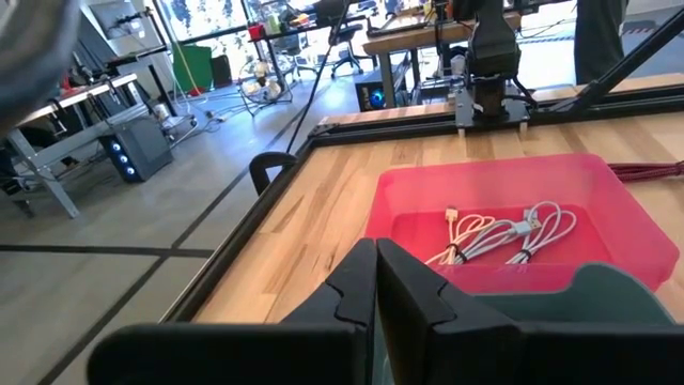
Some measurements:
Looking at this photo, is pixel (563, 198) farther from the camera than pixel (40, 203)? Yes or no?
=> No
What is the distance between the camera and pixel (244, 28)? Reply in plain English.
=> Around 4.62 m.
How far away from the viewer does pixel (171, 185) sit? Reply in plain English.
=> It's 3.29 m away.
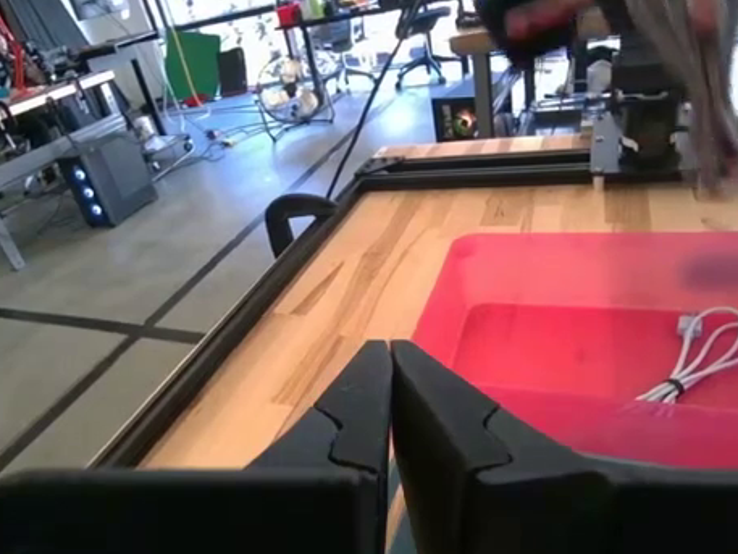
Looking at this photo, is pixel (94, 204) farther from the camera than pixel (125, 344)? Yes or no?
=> Yes
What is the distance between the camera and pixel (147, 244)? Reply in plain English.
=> Around 3.25 m.
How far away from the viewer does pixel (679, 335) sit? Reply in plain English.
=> It's 0.41 m away.
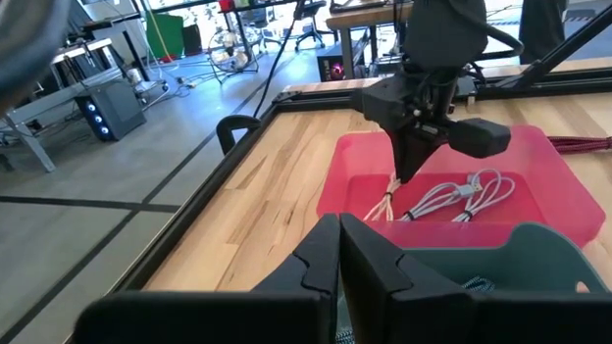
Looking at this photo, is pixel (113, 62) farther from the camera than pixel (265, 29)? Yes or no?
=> No
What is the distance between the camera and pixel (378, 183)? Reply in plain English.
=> Around 0.47 m.
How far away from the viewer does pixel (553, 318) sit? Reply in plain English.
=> It's 0.03 m away.
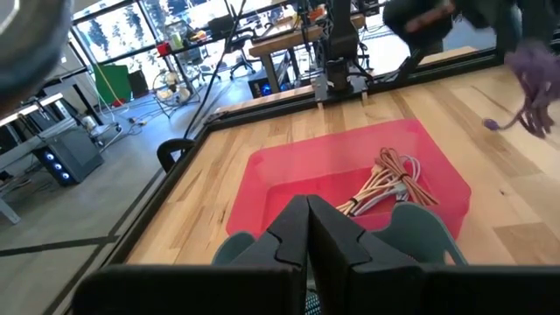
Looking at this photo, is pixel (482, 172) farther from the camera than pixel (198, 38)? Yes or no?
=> No
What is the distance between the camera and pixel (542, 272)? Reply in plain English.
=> Around 0.03 m.
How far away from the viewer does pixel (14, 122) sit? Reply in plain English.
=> It's 3.28 m away.
